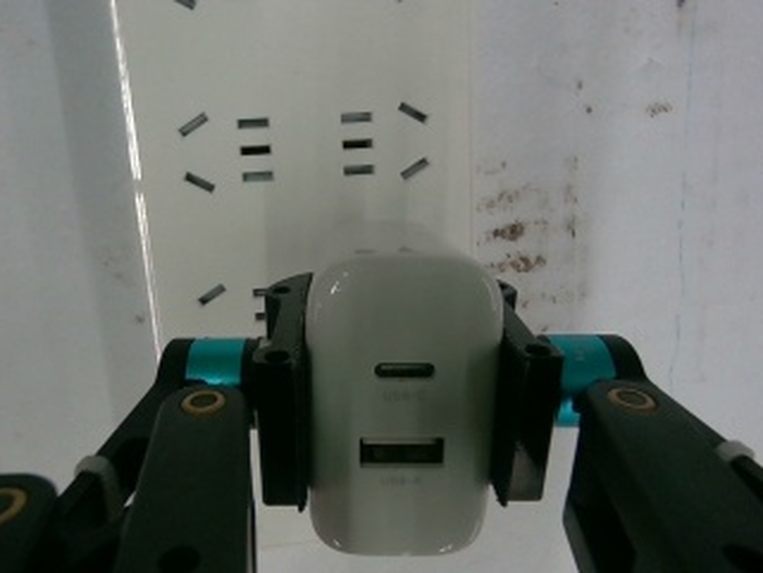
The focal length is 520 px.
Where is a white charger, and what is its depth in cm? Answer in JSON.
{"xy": [404, 302], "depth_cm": 7.8}
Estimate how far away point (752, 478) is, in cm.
6.2
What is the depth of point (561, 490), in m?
0.187
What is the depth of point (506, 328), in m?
0.086
